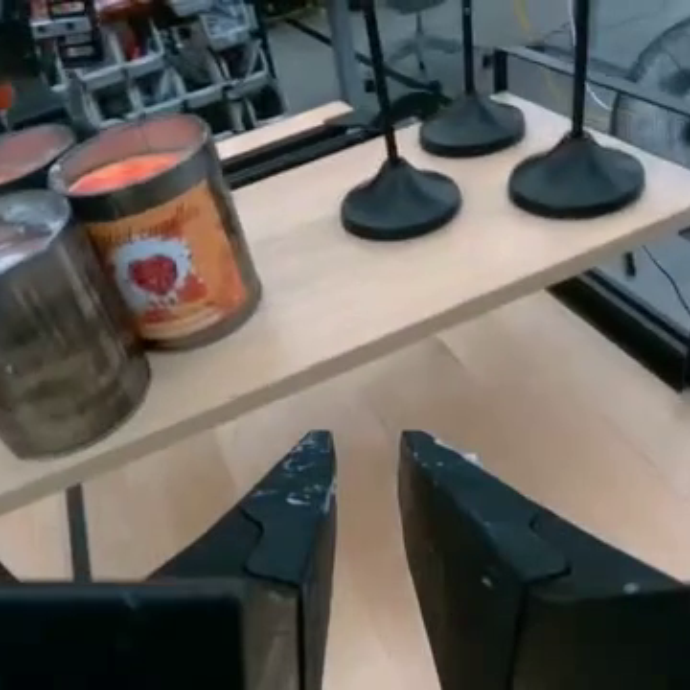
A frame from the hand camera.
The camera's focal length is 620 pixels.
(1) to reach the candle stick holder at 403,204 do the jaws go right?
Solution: yes
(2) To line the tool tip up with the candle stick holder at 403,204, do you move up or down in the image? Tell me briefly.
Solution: Up, in the image.
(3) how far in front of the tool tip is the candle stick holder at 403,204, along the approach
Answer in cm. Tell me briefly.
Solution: Approx. 25 cm.
